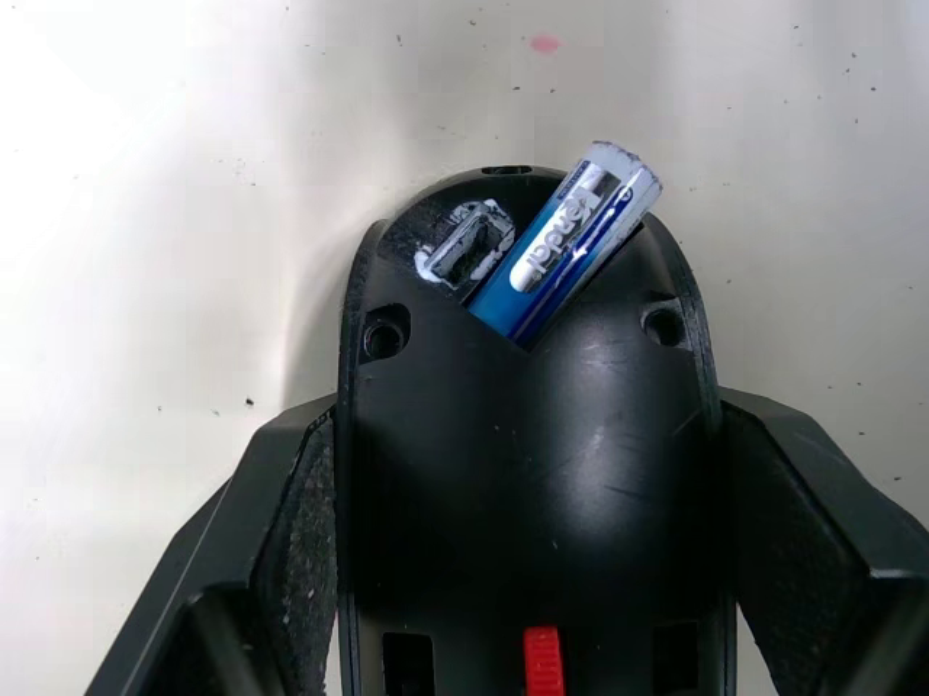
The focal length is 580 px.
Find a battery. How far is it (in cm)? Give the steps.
Pixel: (595, 210)
Opposite edges: (534, 219), (597, 268)
Apparent span = √((597 - 534)² + (268 - 219)²) = 80 px
True span ≈ 1.3 cm
Depth = focal length × true span / apparent span = 580 × 1.3 / 80 = 9.4 cm
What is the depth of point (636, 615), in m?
0.075
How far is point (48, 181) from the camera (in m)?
0.118
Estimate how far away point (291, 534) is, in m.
0.063
